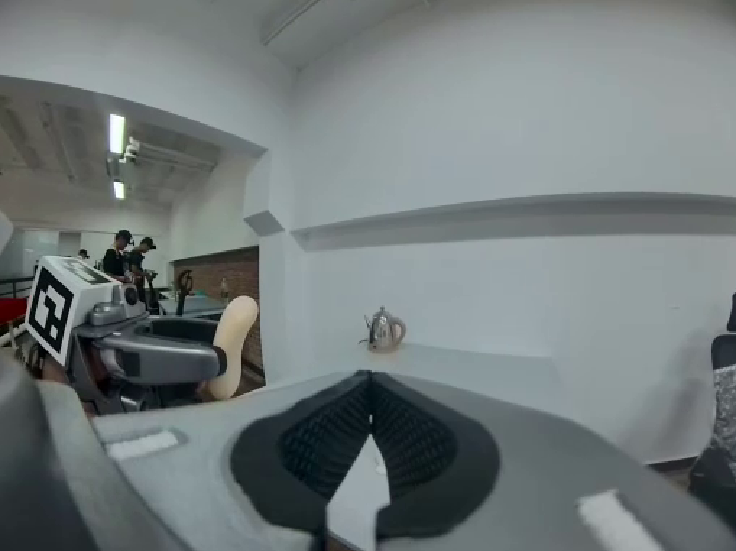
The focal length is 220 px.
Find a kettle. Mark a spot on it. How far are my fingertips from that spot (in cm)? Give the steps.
Where the fingertips would meet: pixel (354, 369), depth ≈ 10.7 cm
Kettle: pixel (385, 330), depth ≈ 107.7 cm
Forward = object depth − fingertip depth = 107.7 − 10.7 = 97.0 cm
Right of the fingertips ≈ 9.2 cm
Down from the fingertips ≈ 27.1 cm
Distance = √(forward² + right² + down²) = √(97.0² + 9.2² + 27.1²) = 101.1 cm
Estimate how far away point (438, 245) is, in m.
1.091
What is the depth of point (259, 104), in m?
1.350
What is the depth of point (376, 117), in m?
1.136
